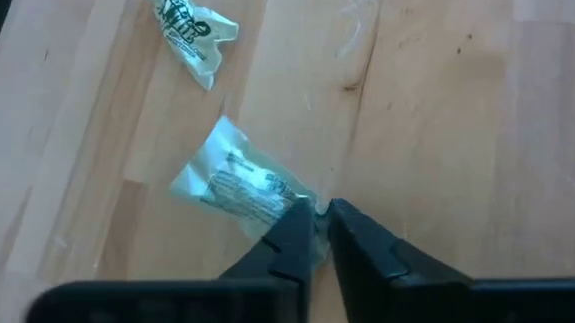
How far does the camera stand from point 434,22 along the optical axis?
4.48 inches

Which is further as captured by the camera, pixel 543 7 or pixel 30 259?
pixel 30 259

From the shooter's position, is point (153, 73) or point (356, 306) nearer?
point (356, 306)

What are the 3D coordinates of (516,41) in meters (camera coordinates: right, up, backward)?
(0.077, 0.040, -0.106)

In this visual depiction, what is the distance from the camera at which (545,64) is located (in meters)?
0.10

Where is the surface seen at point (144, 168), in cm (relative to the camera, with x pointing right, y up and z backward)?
(-5.8, -0.3, -13.3)

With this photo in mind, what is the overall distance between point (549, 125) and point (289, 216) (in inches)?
3.39

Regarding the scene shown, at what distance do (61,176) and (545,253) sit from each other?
0.596ft

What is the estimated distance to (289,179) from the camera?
0.12 meters

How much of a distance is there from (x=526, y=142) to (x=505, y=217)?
0.03 m

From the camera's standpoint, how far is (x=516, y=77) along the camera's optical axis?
104mm

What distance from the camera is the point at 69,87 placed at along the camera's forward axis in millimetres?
151

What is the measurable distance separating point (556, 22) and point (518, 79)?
23 millimetres

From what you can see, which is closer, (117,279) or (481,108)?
(481,108)

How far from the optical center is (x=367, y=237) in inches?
3.08

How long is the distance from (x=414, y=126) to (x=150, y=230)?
0.10 meters

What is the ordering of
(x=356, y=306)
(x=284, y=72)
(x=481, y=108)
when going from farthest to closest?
1. (x=284, y=72)
2. (x=481, y=108)
3. (x=356, y=306)

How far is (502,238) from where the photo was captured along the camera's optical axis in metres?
0.10

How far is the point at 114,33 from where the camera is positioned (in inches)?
5.91

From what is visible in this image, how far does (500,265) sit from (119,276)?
0.13 m

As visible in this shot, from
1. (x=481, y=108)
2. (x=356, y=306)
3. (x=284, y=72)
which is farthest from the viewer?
(x=284, y=72)

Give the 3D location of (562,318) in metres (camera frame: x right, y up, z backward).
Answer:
(0.031, -0.018, -0.036)

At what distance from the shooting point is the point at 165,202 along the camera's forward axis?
0.420 ft
